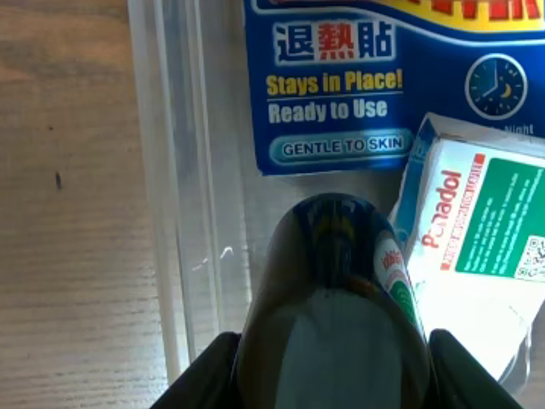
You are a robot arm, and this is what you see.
Where along the depth axis is the spot at pixel (196, 34), counting from the camera? Reply in plain English.
Looking through the camera, the spot at pixel (196, 34) is about 17.6 cm away.
Estimate depth: the spot at pixel (266, 49). Reply in plain English.
The z-distance from the camera to the spot at pixel (266, 49) is 14.5 cm.
Need to know if the spot at pixel (510, 55) is further from the camera than the spot at pixel (160, 15). Return a boolean.
False
Tell me how far into the scene the spot at pixel (199, 5) sits, measured from the camera. Reply in plain English.
The distance from the camera to the spot at pixel (199, 5) is 17.4 cm.
distance camera the spot at pixel (8, 361)
Reply in plain English.
Seen from the camera, the spot at pixel (8, 361) lies at a depth of 19.8 cm.
Please report the distance between the lens and the spot at pixel (210, 269). Reply in plain English.
The spot at pixel (210, 269) lies at roughly 19.2 cm from the camera.
How far apart are the spot at pixel (266, 49) and the spot at pixel (199, 5) in real space, point to point? Reply in plain English.
The spot at pixel (266, 49) and the spot at pixel (199, 5) sit about 4.4 cm from each other.
